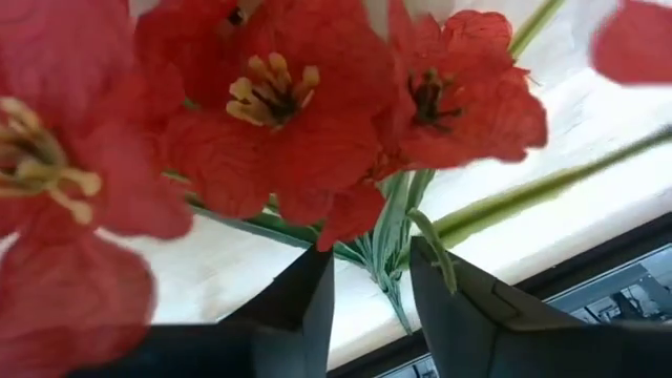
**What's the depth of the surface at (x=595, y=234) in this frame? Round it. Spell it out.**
ten inches

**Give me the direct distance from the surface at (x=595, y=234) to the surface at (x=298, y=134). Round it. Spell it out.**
eleven inches

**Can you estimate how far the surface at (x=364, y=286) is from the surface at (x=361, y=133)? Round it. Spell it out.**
six inches

